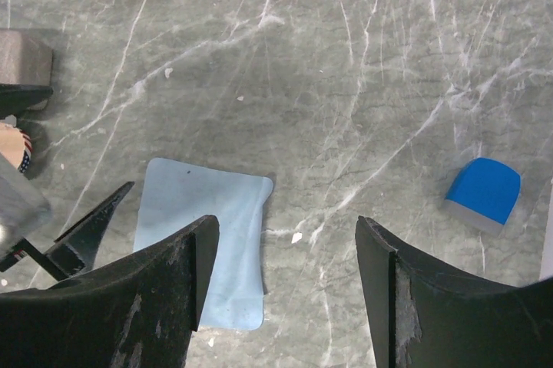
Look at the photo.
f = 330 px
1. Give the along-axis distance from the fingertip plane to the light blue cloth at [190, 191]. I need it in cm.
10.7 centimetres
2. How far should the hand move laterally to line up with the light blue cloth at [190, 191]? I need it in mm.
94 millimetres to the left
